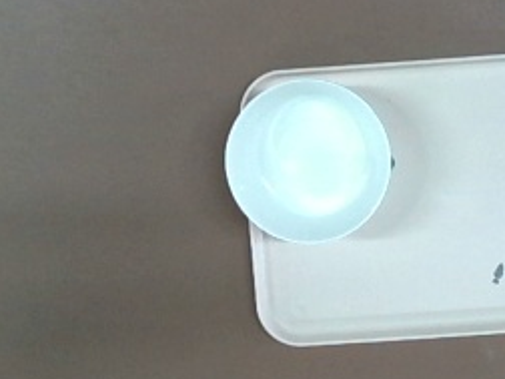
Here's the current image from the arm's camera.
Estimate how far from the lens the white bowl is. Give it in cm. 59.3 cm.
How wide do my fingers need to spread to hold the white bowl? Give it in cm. 12.0 cm.
